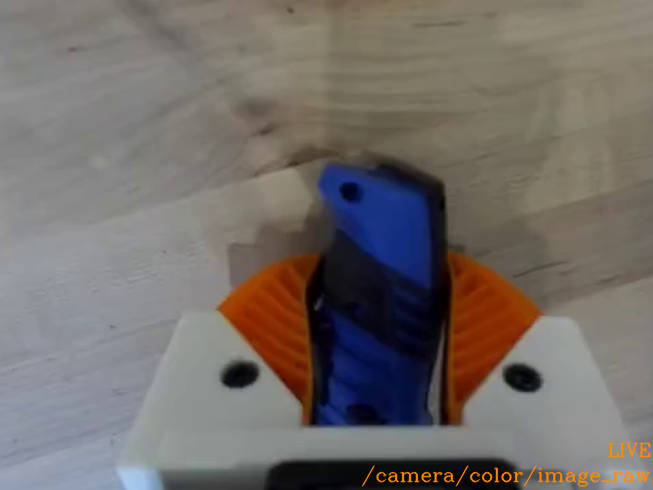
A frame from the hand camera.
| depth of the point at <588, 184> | 20.0 cm |
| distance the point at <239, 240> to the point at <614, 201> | 15.8 cm |
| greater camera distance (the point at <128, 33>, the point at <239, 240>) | the point at <239, 240> |
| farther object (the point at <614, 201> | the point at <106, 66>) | the point at <614, 201> |
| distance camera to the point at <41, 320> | 20.9 cm |
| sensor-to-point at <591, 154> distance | 19.5 cm |
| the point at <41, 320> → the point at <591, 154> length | 23.2 cm |
